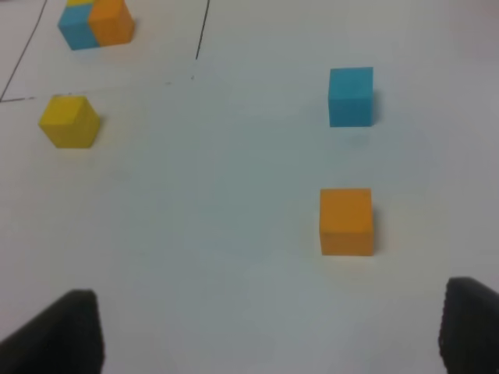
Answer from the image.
Prompt: Width across the loose light blue cube seen at (351, 96), please.
Response: 0.040 m

Prompt: Range to the loose yellow cube seen at (69, 121)?
Response: 0.487 m

Prompt: Tell me the distance from the camera to the loose light blue cube seen at (351, 96).
Response: 0.434 m

